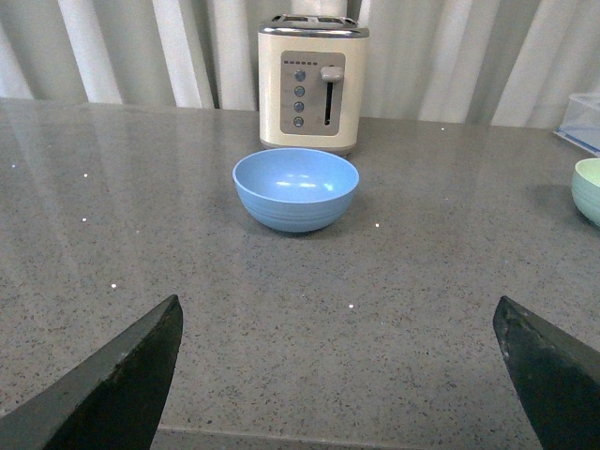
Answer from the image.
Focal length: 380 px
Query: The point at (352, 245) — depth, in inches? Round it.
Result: 15 in
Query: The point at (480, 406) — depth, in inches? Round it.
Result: 9 in
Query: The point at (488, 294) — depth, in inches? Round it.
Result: 13 in
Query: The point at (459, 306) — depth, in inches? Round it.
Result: 12 in
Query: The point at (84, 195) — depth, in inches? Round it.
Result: 18 in
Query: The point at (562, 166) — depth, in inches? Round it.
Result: 24 in
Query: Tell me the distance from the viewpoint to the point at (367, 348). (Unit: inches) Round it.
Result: 11 in
